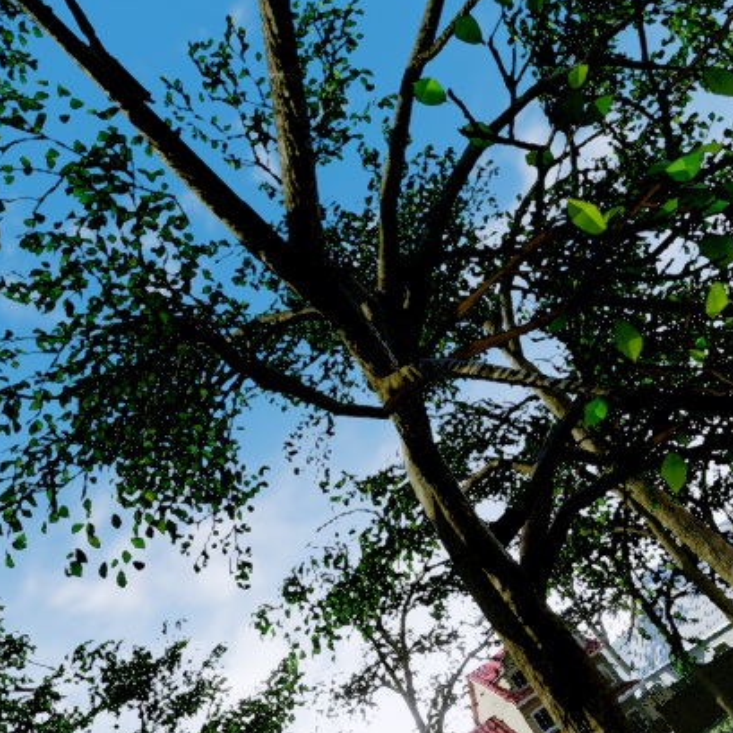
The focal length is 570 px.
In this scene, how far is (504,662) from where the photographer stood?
1561 inches

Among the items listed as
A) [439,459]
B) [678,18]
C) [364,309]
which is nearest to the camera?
[439,459]

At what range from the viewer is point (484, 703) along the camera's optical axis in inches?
1711

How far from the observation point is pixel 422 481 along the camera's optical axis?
5.26 meters

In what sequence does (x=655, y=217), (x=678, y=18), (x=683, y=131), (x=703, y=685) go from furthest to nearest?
(x=703, y=685) > (x=683, y=131) > (x=678, y=18) > (x=655, y=217)

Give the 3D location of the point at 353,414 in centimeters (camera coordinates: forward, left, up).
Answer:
(595, 15, -48)

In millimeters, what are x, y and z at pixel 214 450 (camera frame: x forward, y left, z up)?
(5148, 1389, -746)

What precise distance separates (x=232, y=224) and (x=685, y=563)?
102ft

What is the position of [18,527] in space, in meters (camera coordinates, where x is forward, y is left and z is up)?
(4.02, 2.49, -1.14)

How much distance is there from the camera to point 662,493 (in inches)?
824

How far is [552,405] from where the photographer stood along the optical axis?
2355 centimetres

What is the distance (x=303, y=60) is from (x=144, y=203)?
4.01 meters

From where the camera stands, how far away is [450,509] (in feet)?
12.1

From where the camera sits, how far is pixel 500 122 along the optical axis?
289 inches

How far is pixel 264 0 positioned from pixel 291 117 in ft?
1.02

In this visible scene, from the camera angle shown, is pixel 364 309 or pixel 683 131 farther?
pixel 683 131

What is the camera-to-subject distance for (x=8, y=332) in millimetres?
4458

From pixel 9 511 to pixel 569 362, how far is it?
31277 mm

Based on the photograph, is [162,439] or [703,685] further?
[703,685]

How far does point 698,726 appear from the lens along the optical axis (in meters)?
36.1

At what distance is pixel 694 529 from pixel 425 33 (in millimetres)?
19812

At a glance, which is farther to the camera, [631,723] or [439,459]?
[631,723]

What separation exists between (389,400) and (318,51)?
597cm
